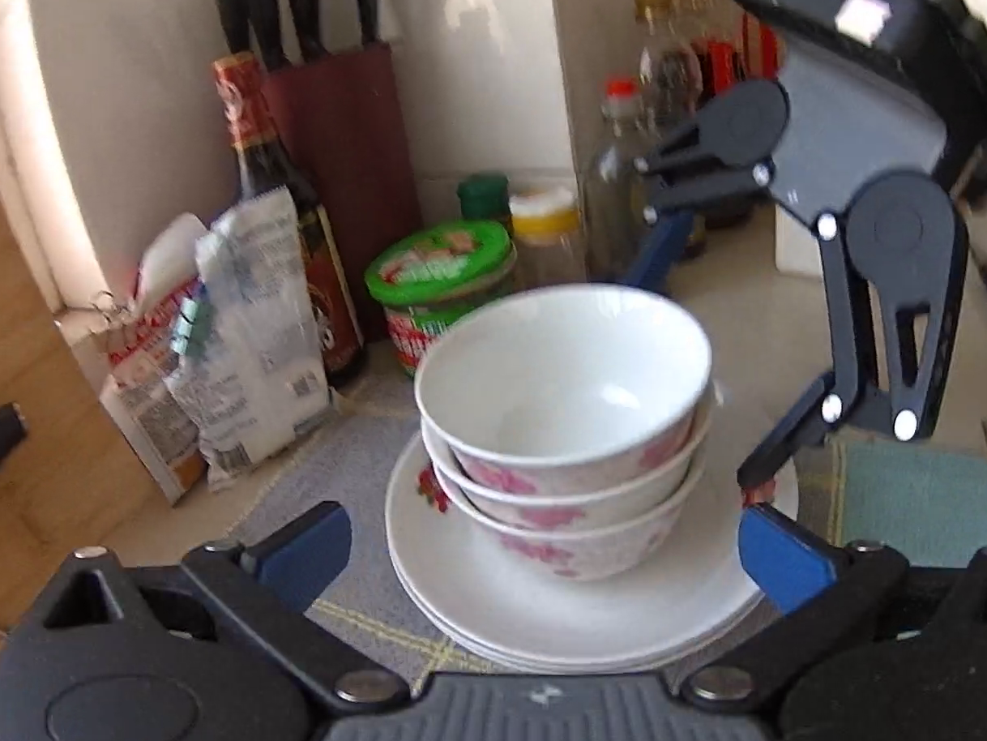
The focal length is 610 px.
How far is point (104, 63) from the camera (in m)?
0.30
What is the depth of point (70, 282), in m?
0.36
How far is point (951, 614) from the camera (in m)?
0.07
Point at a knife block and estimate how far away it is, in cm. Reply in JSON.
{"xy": [338, 114], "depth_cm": 39.3}
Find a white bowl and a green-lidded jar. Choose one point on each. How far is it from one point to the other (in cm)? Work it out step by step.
White bowl: pixel (572, 388), depth ≈ 26.2 cm
Green-lidded jar: pixel (441, 271), depth ≈ 38.7 cm
Offset across the image ≈ 10.6 cm
Depth offset = 38.7 − 26.2 = 12.5 cm
Straight-line distance = √(offset across the image² + depth offset²) = √(10.6² + 12.5²) = 16.4 cm
